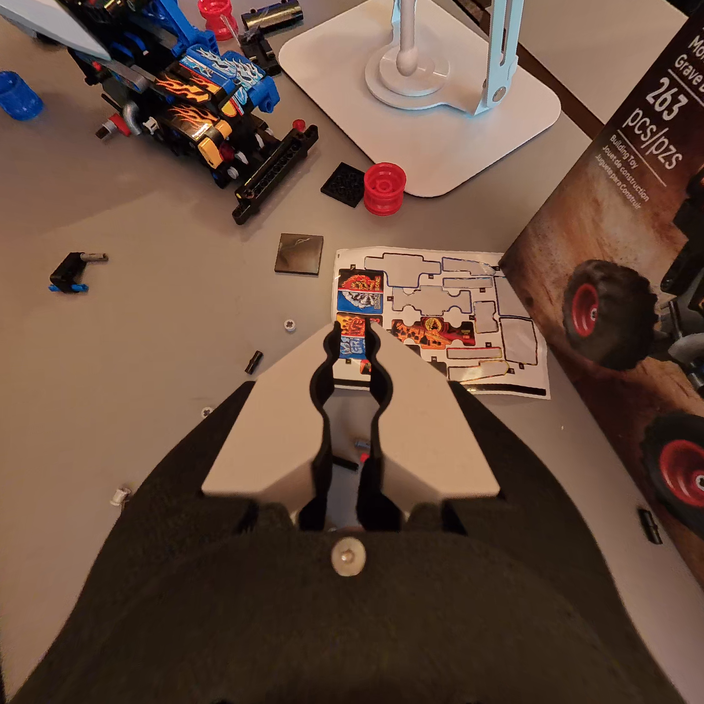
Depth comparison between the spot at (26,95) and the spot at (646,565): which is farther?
the spot at (26,95)
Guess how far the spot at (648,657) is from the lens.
The depth is 0.043 metres.
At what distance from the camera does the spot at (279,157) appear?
I'd say 0.233 metres.
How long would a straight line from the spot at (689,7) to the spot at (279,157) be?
roughly 2.167 metres
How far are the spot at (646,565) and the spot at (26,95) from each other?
approx 0.571 metres
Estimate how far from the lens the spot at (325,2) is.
I'd say 0.306 metres.
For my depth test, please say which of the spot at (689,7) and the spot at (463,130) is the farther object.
The spot at (689,7) is deeper.
